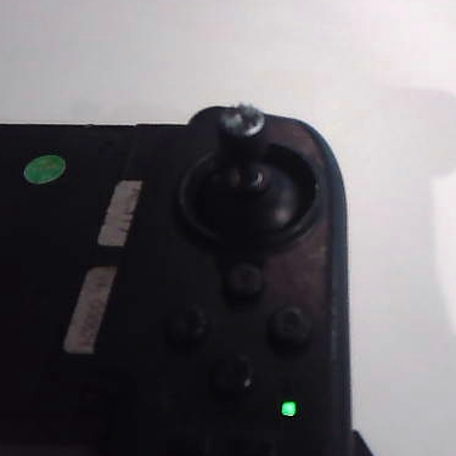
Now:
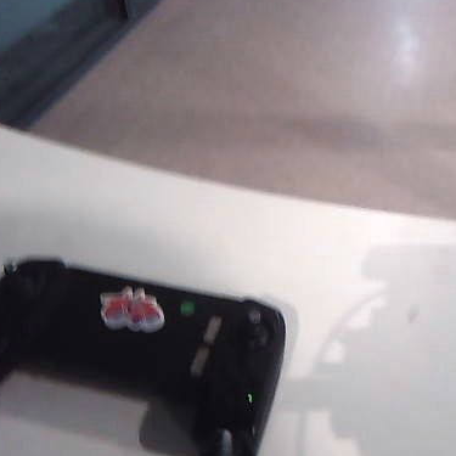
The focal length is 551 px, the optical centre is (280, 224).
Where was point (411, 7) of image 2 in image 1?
out of view
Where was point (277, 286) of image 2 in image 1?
[273, 86]
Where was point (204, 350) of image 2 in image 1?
[103, 275]
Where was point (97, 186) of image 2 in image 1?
out of view
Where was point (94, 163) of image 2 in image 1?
out of view
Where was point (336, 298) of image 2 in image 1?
[417, 87]
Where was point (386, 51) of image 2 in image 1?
out of view
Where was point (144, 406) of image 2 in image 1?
out of view
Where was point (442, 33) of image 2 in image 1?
out of view
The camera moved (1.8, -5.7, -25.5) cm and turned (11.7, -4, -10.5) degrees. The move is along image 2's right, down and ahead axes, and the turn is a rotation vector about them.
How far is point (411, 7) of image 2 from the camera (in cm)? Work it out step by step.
Match in image 1: out of view, so can't triangulate
Depth: about 230.1 cm
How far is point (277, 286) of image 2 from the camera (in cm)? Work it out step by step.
Match in image 1: (273, 86)
Lens distortion: small
With the camera's turn undone = (273, 86) rotated by (-11.7, 4, 10.5) degrees = (326, 205)
Shift in y = 205 - 286 = -81 px
Pixels from centre = 205 - 224 = -19 px
Depth = (focal length * move down - pixels from centre * move ahead) / shift = (551 * (-5.7) - (-19) * (-25.5)) / (-81) = (-3140.7 - 484.5) / (-81) = -3625.2 / (-81) = 44.8 cm
